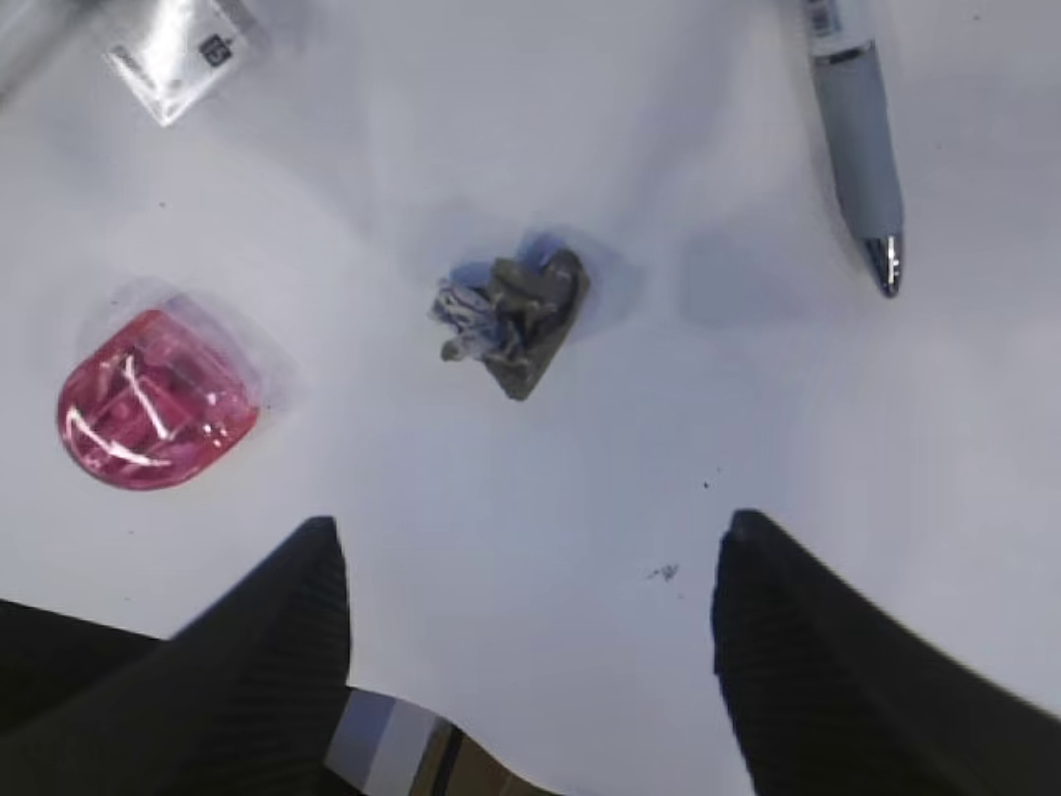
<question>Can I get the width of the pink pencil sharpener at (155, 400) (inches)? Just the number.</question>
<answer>1.7</answer>
